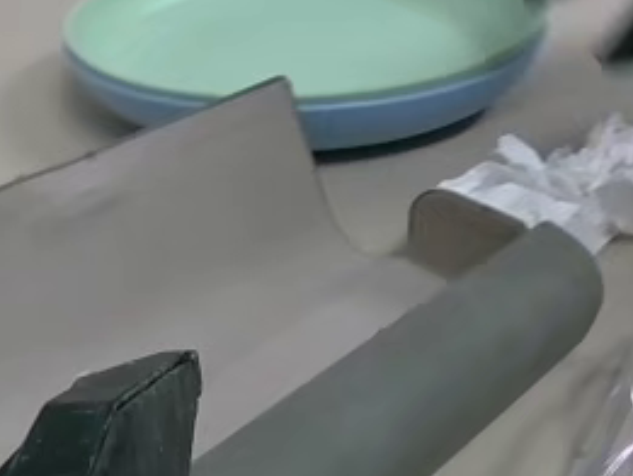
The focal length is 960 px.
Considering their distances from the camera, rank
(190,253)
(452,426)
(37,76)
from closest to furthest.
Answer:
(452,426) < (190,253) < (37,76)

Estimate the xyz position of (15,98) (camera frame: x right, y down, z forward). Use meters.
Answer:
(-0.116, -0.054, 0.380)

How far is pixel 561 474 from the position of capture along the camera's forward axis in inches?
7.44

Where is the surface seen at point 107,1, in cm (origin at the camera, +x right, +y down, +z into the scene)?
(-8.9, -10.2, 42.1)

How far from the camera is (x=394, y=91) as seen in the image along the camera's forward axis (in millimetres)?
311

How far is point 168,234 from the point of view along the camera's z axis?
0.242 m

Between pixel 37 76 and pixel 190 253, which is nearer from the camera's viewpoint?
pixel 190 253

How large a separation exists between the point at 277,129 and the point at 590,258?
9.0 centimetres

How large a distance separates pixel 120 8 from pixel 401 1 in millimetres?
124

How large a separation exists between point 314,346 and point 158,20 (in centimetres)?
24.1

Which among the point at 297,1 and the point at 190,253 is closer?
the point at 190,253

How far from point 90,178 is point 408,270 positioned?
0.085m

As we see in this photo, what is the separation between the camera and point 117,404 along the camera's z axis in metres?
0.082

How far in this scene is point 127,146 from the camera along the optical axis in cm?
23.1

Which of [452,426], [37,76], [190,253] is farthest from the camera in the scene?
[37,76]

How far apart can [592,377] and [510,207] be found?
0.067m

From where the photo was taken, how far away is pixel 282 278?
0.818 feet

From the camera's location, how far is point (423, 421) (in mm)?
186

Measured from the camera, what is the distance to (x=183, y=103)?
31.3 centimetres

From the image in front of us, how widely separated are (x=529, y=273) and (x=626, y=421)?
1.59 inches

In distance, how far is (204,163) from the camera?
24.8 cm

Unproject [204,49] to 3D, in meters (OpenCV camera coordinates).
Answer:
(-0.046, -0.077, 0.401)
